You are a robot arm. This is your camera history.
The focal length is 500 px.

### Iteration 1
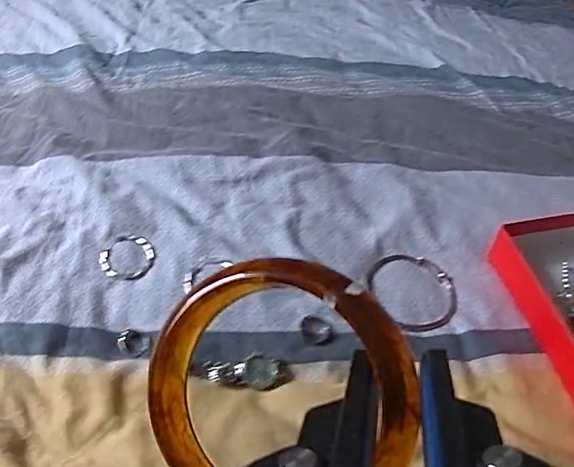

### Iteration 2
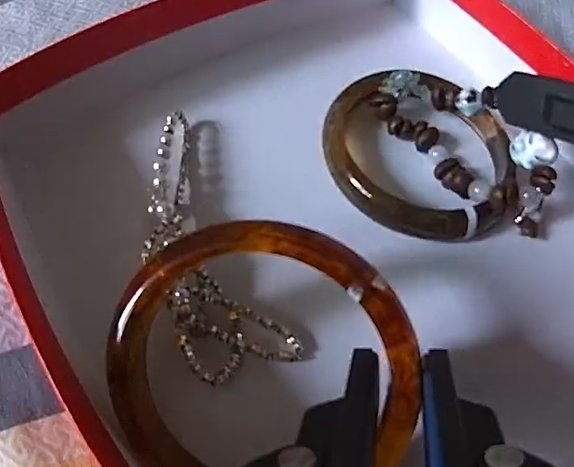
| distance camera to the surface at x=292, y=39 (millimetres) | 203 |
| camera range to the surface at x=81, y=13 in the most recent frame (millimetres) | 210 |
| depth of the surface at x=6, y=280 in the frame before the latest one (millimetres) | 339 |
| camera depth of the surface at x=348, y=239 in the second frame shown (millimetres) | 162 |
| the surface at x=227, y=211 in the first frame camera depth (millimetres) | 406 |
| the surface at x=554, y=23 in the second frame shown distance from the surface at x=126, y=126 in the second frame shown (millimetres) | 244 |
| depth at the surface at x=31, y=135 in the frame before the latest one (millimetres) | 474 |
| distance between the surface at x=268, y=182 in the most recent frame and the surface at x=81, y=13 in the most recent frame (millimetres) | 137 |
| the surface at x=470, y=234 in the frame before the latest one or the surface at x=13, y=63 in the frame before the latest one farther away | surface at x=13, y=63 in the frame before the latest one |
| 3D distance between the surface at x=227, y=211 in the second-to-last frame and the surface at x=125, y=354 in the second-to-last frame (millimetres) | 149 |
